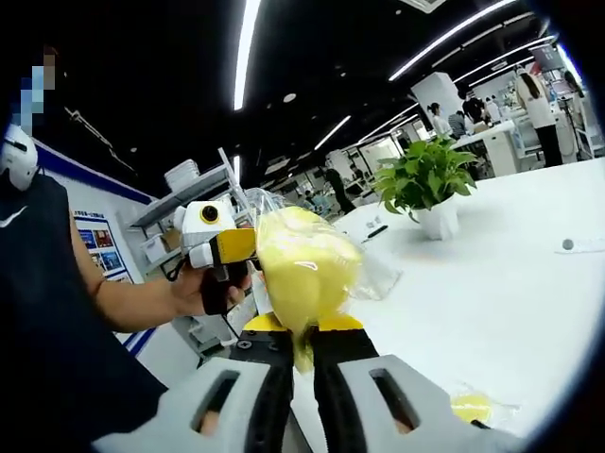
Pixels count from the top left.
camera range gap the spot at pixel x=388, y=206 over the spot at pixel x=405, y=171 (centimeters): 14
range the spot at pixel x=405, y=171 to the spot at pixel x=177, y=367 (centimeters): 263
depth of the spot at pixel x=383, y=173 (centimeters): 58
the spot at pixel x=170, y=209 depth (centimeters): 217
